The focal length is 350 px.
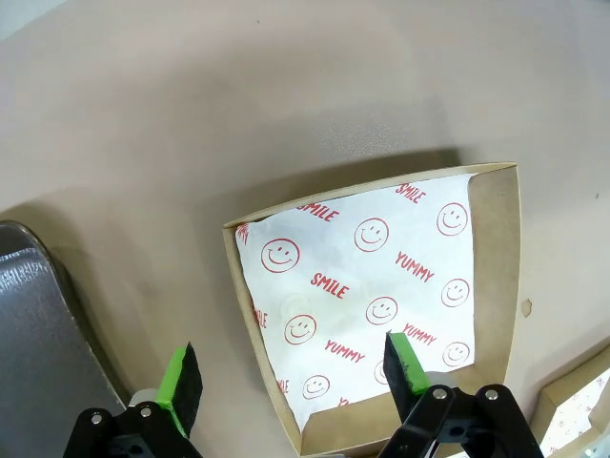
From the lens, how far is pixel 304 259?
0.552 feet

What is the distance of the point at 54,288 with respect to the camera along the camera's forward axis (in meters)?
0.161

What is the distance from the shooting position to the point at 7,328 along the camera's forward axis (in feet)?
0.537

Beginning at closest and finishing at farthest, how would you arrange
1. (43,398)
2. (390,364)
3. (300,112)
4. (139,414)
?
(139,414)
(390,364)
(300,112)
(43,398)

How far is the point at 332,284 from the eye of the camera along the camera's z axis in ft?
0.580

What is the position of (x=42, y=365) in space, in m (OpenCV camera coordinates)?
(-0.171, 0.086, 0.173)

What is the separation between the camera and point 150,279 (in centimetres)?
16.8

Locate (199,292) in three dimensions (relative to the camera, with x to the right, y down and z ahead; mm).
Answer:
(-51, 29, 172)

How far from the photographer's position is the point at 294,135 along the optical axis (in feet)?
0.509

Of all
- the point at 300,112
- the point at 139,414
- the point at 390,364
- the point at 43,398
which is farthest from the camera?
the point at 43,398

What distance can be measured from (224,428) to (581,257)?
0.281 metres

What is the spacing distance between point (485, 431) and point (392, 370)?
0.048 meters

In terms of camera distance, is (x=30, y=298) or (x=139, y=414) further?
(x=30, y=298)

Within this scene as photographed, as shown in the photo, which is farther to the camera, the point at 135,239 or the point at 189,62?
the point at 135,239

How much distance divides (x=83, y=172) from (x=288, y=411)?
0.553 ft

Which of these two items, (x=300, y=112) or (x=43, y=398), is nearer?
(x=300, y=112)

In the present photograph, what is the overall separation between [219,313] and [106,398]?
0.106 metres

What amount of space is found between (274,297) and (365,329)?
2.21 inches

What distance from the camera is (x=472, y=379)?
191 millimetres

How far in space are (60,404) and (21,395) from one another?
0.041 metres

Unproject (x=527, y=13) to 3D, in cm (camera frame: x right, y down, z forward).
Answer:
(13.7, -13.3, 14.3)

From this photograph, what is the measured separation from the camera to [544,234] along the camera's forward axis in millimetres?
184

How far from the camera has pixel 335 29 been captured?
142 millimetres
